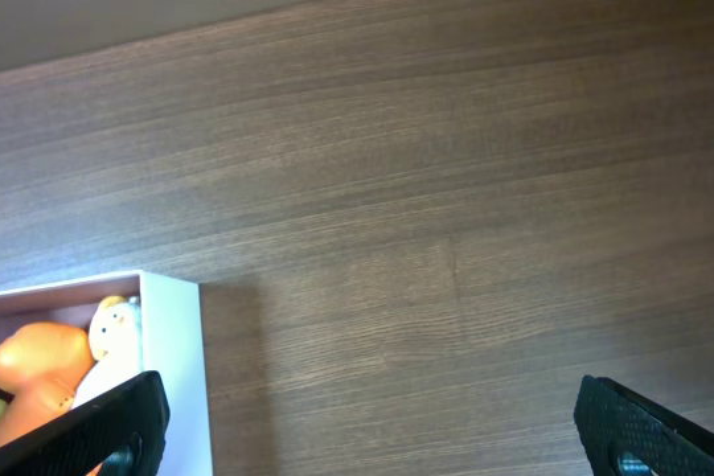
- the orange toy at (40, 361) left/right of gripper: left
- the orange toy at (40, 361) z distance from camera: 32.8cm
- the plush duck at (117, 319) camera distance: 35.3cm
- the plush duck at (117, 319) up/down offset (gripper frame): 13.8cm down
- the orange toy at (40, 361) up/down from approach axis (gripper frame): 15.3cm down
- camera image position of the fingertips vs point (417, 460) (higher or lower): higher
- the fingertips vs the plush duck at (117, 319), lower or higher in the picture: lower
